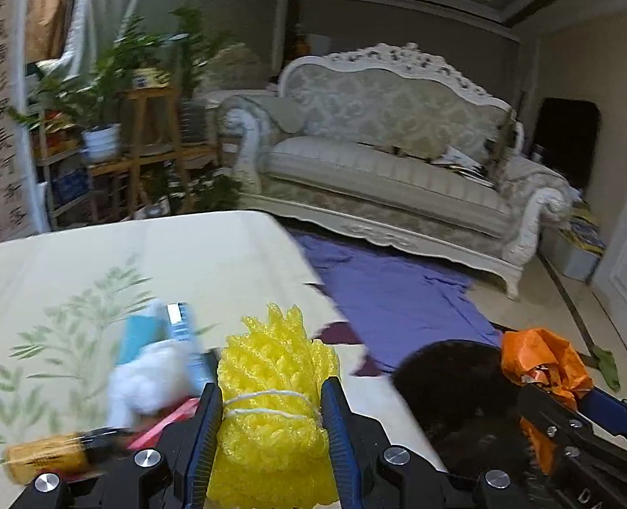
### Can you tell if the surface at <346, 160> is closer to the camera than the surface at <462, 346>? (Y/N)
N.

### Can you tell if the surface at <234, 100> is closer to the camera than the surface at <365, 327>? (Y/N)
N.

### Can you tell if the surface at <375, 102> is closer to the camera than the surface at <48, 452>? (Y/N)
N.

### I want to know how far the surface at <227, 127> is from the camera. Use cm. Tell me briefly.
Close to 170 cm.

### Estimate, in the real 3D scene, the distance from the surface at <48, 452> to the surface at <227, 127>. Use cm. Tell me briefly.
My estimate is 179 cm.

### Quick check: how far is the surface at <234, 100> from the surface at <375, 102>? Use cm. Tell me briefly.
About 91 cm, straight-line.

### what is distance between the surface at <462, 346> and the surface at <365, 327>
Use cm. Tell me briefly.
Looks like 87 cm.

